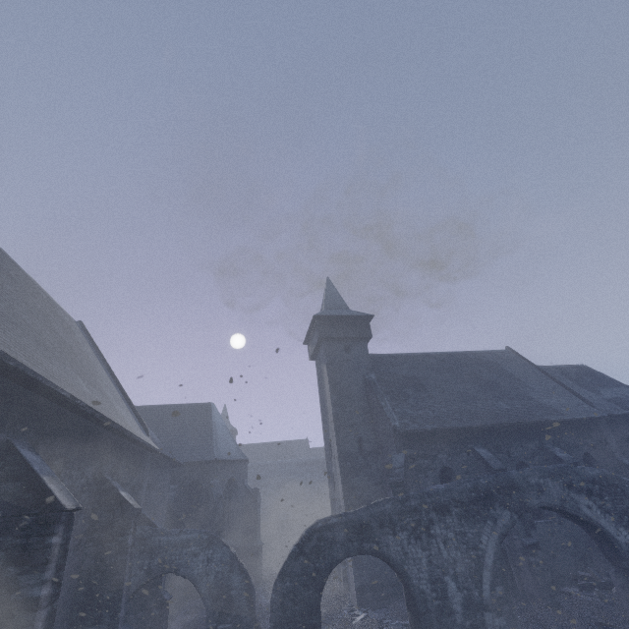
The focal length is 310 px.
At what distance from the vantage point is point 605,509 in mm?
11539

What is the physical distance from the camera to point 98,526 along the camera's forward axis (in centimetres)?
861

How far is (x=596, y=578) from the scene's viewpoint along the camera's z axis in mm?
13578

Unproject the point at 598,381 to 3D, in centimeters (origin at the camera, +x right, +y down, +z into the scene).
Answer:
(2067, 491, 2292)

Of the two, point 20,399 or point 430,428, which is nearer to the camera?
point 20,399

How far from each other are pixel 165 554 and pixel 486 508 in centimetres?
1127

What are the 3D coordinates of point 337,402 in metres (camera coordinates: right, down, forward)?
(1.40, 5.33, 19.05)

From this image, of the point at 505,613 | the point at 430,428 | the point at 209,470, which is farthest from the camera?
the point at 209,470

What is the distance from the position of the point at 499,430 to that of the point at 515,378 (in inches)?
235

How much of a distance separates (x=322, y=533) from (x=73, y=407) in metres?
8.40

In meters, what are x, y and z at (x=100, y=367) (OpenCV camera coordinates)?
(-9.63, 2.37, 14.17)

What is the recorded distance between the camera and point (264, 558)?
2766cm

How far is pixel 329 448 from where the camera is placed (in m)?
19.3

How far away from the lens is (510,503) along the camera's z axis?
11375mm

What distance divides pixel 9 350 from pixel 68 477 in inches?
143

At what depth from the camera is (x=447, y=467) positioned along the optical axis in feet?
52.0

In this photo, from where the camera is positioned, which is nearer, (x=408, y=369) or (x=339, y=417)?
(x=339, y=417)

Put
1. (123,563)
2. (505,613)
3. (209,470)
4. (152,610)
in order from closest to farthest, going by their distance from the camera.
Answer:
(123,563)
(505,613)
(152,610)
(209,470)

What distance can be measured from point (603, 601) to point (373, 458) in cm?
1017

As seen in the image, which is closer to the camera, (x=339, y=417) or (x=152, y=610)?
(x=152, y=610)

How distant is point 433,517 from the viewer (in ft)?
35.9

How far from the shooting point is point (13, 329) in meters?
7.00

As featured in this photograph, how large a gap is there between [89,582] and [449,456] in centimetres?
1497
